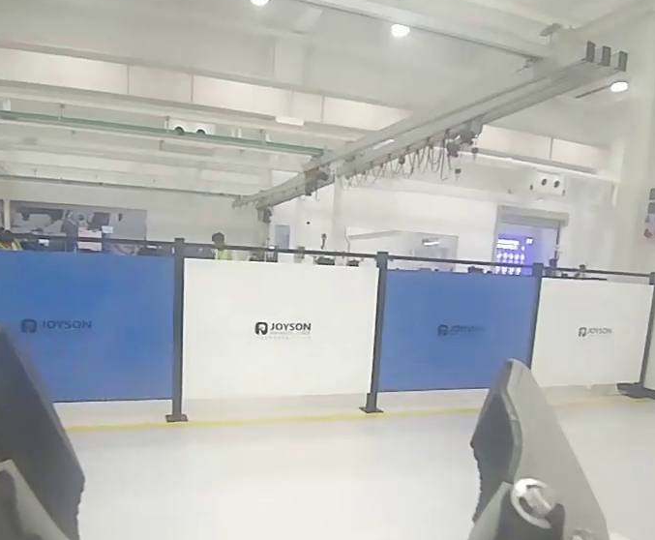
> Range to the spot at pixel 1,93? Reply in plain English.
The spot at pixel 1,93 is at a depth of 4.70 meters.
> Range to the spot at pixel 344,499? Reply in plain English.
The spot at pixel 344,499 is at a depth of 2.09 meters.
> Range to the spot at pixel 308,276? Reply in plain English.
The spot at pixel 308,276 is at a depth of 3.25 meters.
